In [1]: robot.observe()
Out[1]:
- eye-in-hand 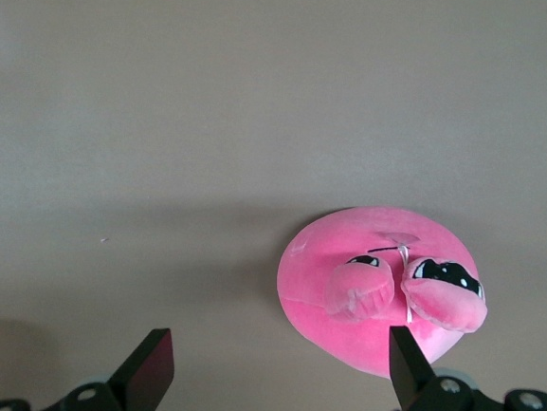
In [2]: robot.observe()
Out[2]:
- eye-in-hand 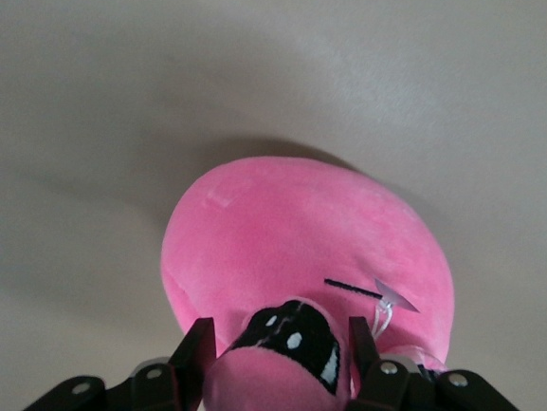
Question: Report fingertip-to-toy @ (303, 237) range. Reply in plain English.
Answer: Distance from the fingertips to the toy @ (303, 237): 5.1cm.

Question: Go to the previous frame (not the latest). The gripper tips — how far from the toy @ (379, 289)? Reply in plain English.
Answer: The distance separating the toy @ (379, 289) from the fingertips is 8.7cm.

